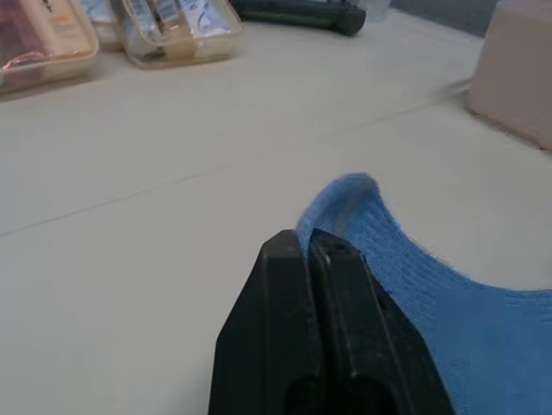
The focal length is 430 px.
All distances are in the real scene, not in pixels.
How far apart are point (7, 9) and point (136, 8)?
11.9cm

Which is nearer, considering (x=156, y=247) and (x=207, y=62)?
(x=156, y=247)

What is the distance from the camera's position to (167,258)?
0.703ft

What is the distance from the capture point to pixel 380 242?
0.124m

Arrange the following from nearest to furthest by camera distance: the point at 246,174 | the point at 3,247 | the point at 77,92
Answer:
the point at 3,247 < the point at 246,174 < the point at 77,92

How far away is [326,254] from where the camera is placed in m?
0.078

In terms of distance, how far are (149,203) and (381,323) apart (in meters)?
0.203

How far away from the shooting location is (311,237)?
0.087 m

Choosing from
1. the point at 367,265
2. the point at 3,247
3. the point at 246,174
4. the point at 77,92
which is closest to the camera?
the point at 367,265

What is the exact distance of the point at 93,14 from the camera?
1.375 feet

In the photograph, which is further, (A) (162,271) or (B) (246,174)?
(B) (246,174)

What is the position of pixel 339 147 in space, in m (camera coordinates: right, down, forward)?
(0.048, -0.046, 0.330)

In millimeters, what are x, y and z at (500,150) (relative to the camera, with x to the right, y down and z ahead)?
(189, -48, 365)

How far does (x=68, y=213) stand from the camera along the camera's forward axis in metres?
0.229

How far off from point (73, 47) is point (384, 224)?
337mm

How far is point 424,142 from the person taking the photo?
1.173ft

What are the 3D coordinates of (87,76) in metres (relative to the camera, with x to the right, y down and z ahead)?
(-0.175, -0.121, 0.388)

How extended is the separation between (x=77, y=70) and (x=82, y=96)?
0.089ft

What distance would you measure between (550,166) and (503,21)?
0.427 ft

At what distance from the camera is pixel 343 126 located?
36.1cm

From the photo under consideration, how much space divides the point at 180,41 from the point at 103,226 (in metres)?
0.259

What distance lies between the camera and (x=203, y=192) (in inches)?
10.33

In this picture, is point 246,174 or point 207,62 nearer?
point 246,174
